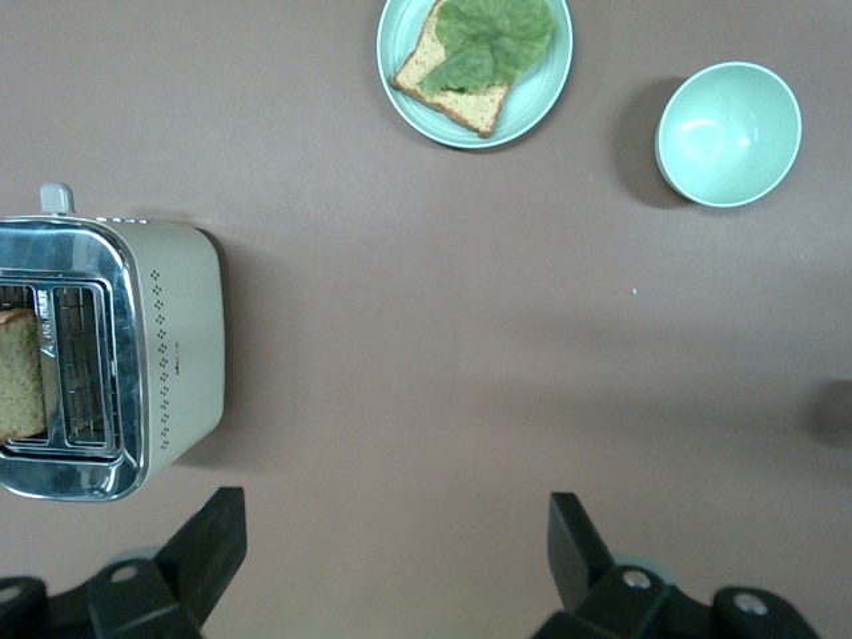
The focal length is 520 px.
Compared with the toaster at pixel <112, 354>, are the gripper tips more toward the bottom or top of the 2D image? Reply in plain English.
The gripper tips are closer to the bottom edge than the toaster at pixel <112, 354>.
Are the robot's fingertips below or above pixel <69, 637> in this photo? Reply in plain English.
In the photo, the robot's fingertips are above pixel <69, 637>.
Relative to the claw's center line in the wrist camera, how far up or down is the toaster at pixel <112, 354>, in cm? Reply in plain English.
Viewed through the wrist-mounted camera, the toaster at pixel <112, 354> is displaced vertically from the gripper's boresight by 1.3 cm up.
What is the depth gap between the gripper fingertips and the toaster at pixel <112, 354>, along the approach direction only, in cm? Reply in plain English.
The along-axis distance from the fingertips to the toaster at pixel <112, 354> works out to 27.2 cm.
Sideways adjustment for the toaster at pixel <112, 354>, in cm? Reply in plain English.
Seen from the wrist camera, the toaster at pixel <112, 354> is offset from the fingertips by 26.0 cm left.
